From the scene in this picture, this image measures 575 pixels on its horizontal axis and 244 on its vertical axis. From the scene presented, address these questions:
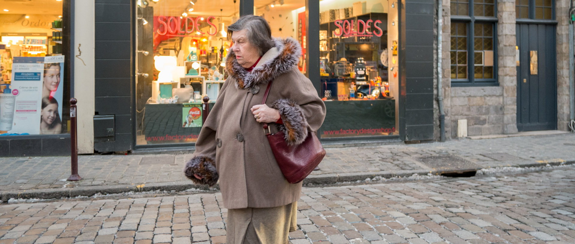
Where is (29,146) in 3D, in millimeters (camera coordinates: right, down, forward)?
(-4317, 411, 8766)

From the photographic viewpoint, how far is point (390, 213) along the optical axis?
17.7 feet

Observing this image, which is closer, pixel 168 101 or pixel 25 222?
pixel 25 222

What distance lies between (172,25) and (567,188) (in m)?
6.87

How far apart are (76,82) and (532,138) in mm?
9149

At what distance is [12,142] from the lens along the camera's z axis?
8.71 meters

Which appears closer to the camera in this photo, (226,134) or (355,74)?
(226,134)

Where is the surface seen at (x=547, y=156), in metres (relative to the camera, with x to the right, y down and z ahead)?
(4.46, 0.59, 8.98)

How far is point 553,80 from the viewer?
40.5 feet

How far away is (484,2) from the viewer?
38.2ft

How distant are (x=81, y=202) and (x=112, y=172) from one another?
57.1 inches

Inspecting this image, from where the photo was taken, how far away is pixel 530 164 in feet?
27.3

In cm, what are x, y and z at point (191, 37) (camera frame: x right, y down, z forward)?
(-177, -156, 964)

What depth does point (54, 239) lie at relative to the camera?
4539mm

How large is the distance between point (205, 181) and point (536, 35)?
11.3 meters

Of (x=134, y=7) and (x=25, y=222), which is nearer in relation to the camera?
(x=25, y=222)

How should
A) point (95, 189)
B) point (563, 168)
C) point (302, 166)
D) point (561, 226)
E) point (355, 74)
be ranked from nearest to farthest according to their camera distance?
point (302, 166)
point (561, 226)
point (95, 189)
point (563, 168)
point (355, 74)

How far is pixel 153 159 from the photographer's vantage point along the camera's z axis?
343 inches

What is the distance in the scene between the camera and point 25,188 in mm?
6500

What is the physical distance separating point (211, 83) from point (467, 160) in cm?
479

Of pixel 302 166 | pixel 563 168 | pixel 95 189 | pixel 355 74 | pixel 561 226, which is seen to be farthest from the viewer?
pixel 355 74

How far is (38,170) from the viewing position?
768cm

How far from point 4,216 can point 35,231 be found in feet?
2.97
